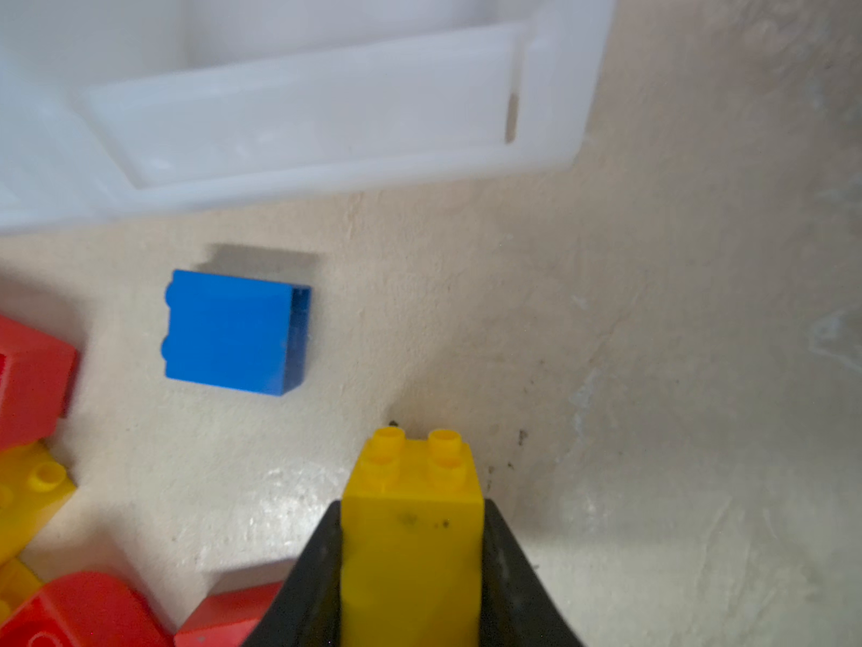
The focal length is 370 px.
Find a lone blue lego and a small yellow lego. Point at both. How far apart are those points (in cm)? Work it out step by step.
Lone blue lego: pixel (230, 332), depth ~ 11.1 cm
Small yellow lego: pixel (412, 537), depth ~ 7.9 cm
Difference across the image ~ 6.9 cm
Depth difference = 11.1 - 7.9 = 3.2 cm
Distance = sqrt(difference across the image**2 + depth difference**2) = sqrt(6.9**2 + 3.2**2) = 7.6 cm
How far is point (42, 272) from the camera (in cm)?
13.3
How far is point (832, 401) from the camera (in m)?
0.11
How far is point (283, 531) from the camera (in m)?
0.13
